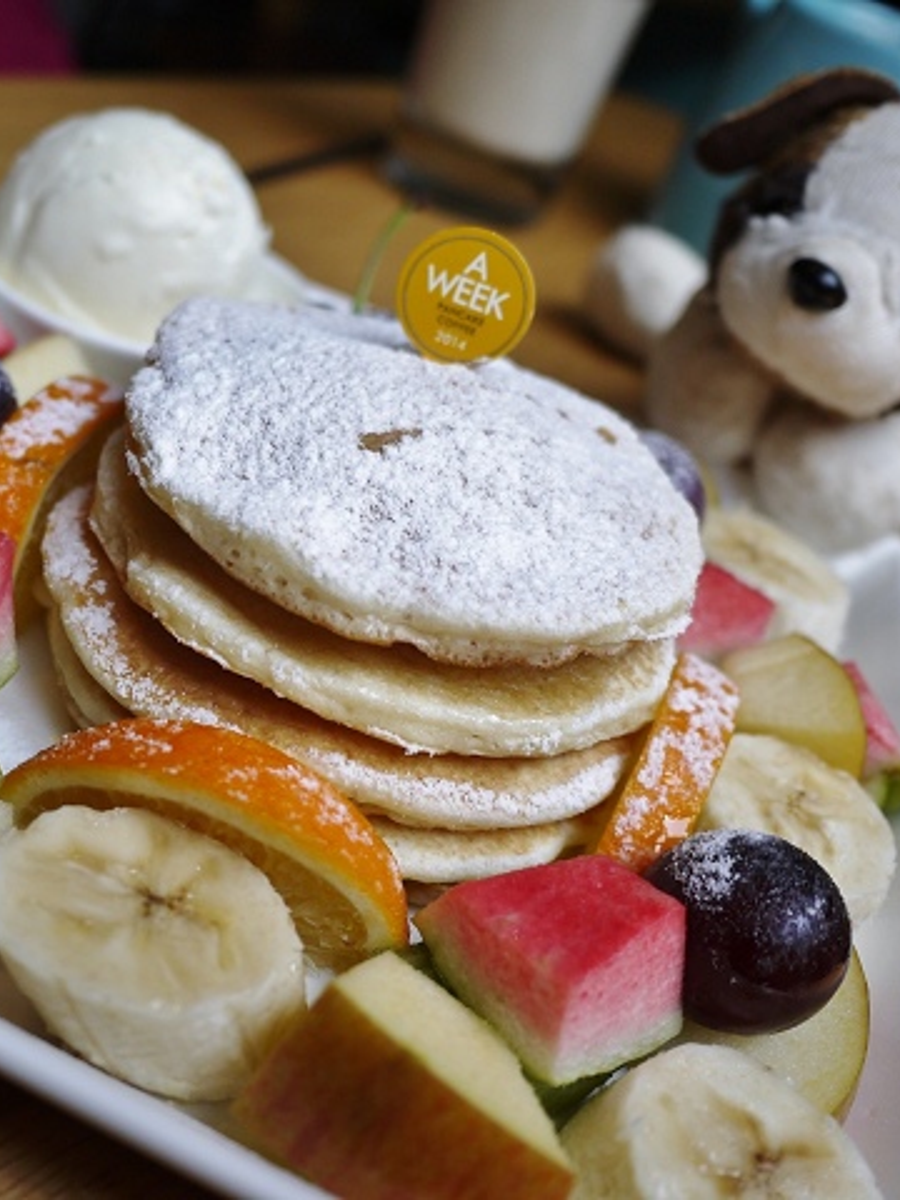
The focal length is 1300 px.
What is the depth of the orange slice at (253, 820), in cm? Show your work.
Edge pixels: (22, 762), (406, 943)
Real size ≈ 5.8 cm
Size in pixels = √((406 − 22)² + (943 − 762)²) = 425 px
Distance = focal length × real size / size in pixels = 1300 × 5.8 / 425 = 17.7 cm
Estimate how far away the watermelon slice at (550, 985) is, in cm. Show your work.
Edge pixels: (415, 923), (685, 923)
Real size ≈ 3.5 cm
Size in pixels = 685 − 415 = 270 px
Distance = focal length × real size / size in pixels = 1300 × 3.5 / 270 = 16.9 cm
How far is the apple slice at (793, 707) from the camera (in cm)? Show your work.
Edge pixels: (720, 663), (864, 721)
Real size ≈ 3.0 cm
Size in pixels = √((864 − 720)² + (721 − 663)²) = 155 px
Distance = focal length × real size / size in pixels = 1300 × 3.0 / 155 = 25.2 cm
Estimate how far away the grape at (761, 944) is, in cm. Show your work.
Edge pixels: (644, 878), (832, 880)
Real size ≈ 2.5 cm
Size in pixels = √((832 − 644)² + (880 − 878)²) = 188 px
Distance = focal length × real size / size in pixels = 1300 × 2.5 / 188 = 17.3 cm
